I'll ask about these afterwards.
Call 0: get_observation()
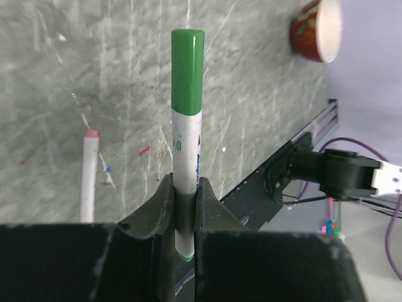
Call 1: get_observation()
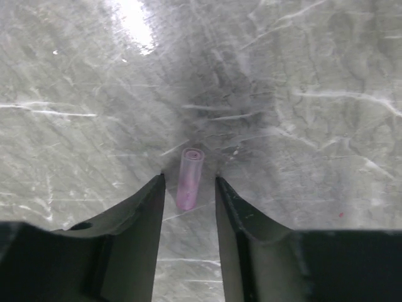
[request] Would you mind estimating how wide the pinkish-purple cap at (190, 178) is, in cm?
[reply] about 1.2 cm
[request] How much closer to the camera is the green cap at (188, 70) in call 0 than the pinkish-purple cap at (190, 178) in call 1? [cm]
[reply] 5.9 cm
